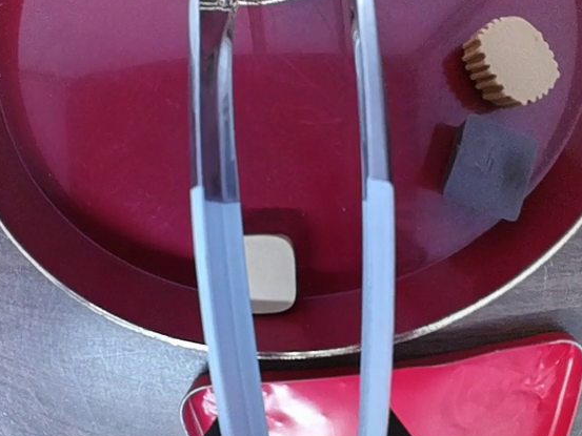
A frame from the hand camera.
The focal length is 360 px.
Query: Hey, the gripper's getting a bit close to the dark red plate at pixel column 86, row 182 — which way should it scoot sideways to back off? Return JSON.
Result: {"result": "right"}
Query: right or left: where does the dark grey square at pixel column 490, row 167 have to go to get to the whitish square at pixel column 269, row 272? Return JSON.
Result: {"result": "left"}
Query: Would moving the gripper ahead by 2.5 cm leave its fingertips short of the dark red plate at pixel column 86, row 182? Return JSON.
Result: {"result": true}
Query: Vertical direction only, in the image: which way is the whitish square at pixel column 269, row 272 from the dark red plate at pixel column 86, row 182, up or down? Return JSON.
Result: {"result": "down"}
Query: The whitish square at pixel column 269, row 272 remains still. In the picture, must the dark grey square at pixel column 490, row 167 travel down or up to get to it? Return JSON.
Result: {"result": "down"}
